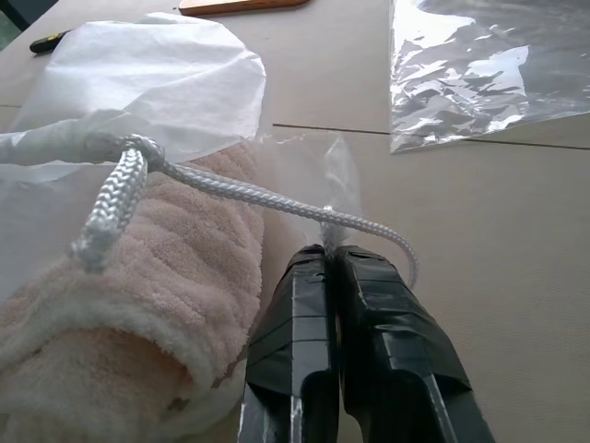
**The point at (415,309) or the point at (29,303), farther from camera?**
The point at (29,303)

**Tell me the distance from the viewpoint to the point at (201,29). No need to be exact.**
182 mm

**Give the 3D distance separating the point at (466,96) and the point at (453,174). No need to be exact.**
59 mm

**Tell me whether the point at (466,96) is closer to the camera than the point at (453,174). Answer yes or no.**
No

